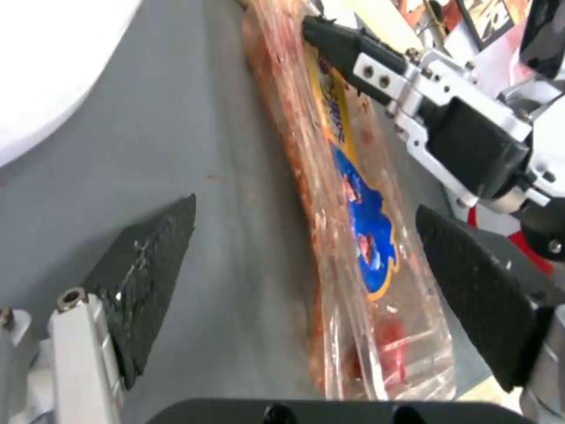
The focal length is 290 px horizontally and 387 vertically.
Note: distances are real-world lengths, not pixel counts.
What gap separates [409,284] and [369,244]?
2.9 centimetres

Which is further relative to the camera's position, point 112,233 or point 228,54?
point 228,54

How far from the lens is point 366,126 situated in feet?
0.62

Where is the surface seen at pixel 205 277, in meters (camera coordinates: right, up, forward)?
(-0.033, -0.021, 0.122)

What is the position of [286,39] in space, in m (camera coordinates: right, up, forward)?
(0.002, 0.074, 0.161)

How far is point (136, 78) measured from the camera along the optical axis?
12.9 cm

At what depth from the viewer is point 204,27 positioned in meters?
0.16

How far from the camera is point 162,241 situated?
0.314 feet

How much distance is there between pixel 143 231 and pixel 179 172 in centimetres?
4.1

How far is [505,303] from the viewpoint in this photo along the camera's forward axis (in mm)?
77

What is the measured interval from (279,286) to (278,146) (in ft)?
0.22

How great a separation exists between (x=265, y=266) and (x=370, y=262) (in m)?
0.06

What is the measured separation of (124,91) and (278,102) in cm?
7.9

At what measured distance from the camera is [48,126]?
0.08 m

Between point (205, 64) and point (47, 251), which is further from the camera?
point (205, 64)

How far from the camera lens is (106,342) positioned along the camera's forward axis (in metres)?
0.07

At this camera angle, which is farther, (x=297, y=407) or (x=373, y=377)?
(x=373, y=377)

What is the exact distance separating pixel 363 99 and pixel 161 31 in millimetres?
130

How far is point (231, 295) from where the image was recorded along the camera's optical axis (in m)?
0.13

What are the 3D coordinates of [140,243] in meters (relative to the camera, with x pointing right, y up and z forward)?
(-0.044, -0.007, 0.088)

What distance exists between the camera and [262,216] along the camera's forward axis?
0.499 feet

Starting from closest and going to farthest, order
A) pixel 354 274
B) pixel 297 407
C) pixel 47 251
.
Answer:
pixel 297 407 < pixel 47 251 < pixel 354 274

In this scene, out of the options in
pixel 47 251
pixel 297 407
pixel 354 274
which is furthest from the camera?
pixel 354 274
